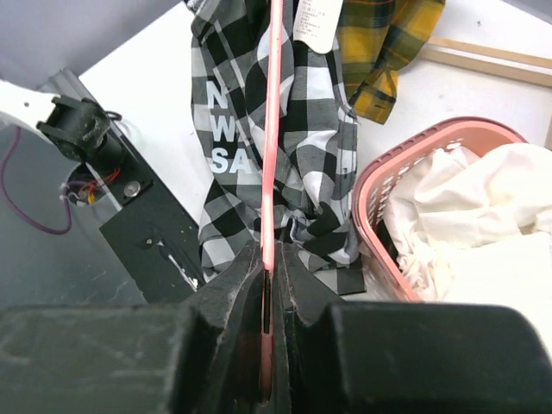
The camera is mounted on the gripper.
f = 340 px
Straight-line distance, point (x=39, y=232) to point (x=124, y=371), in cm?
Around 70.4cm
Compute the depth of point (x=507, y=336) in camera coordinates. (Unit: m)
Around 0.032m
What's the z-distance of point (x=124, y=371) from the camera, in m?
Around 0.030m
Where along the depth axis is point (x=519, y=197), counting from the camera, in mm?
Around 338mm
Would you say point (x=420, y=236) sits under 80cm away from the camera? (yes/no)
Yes
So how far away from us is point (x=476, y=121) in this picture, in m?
Around 0.363m
